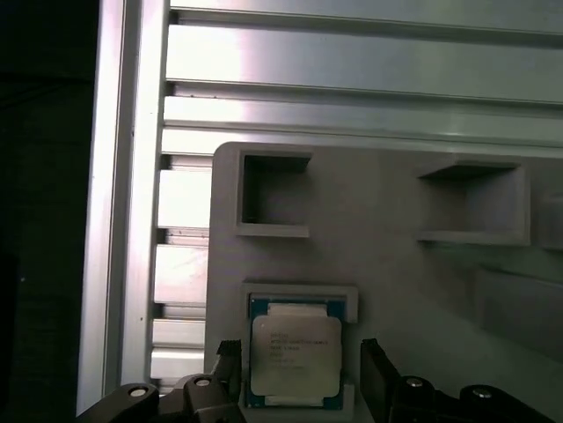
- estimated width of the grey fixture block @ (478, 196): 0.047 m
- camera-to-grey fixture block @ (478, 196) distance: 0.173 m
